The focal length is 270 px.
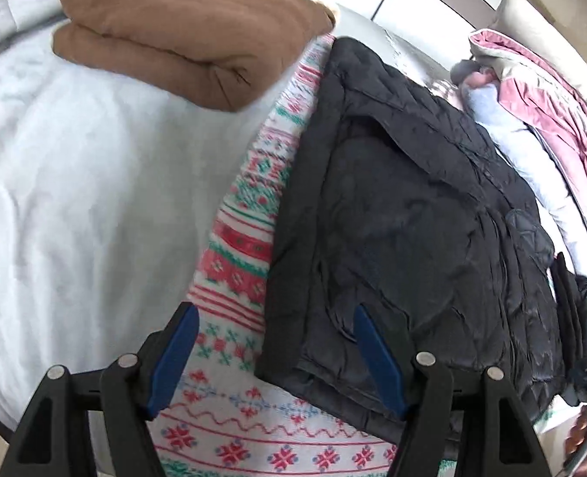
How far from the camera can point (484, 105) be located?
0.441 m

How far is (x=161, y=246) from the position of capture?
147 mm

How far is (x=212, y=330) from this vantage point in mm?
133

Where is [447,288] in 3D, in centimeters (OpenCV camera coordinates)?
(11.8, 3.7, 17.8)

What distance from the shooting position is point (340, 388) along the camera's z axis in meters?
0.134

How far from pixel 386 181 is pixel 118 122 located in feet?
0.747

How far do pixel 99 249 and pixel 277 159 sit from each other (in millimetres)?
149

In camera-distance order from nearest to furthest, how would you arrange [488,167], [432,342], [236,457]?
[236,457], [432,342], [488,167]

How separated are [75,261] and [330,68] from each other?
34.3 cm

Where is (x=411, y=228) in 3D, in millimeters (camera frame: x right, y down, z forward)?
(90, -8, 189)

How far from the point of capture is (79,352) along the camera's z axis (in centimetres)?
9.7

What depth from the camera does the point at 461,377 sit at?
6.7 centimetres

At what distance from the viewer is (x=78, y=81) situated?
165 millimetres

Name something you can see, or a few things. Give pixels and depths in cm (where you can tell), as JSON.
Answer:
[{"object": "white bed", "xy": [47, 182]}, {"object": "patterned blanket", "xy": [241, 235]}, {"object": "brown folded coat", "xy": [181, 44], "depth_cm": 17.4}, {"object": "black puffer jacket", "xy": [415, 226], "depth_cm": 19.2}]

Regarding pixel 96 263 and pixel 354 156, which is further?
pixel 354 156

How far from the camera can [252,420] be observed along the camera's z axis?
118 millimetres

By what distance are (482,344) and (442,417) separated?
0.588 ft

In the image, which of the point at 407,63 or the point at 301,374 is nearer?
the point at 301,374
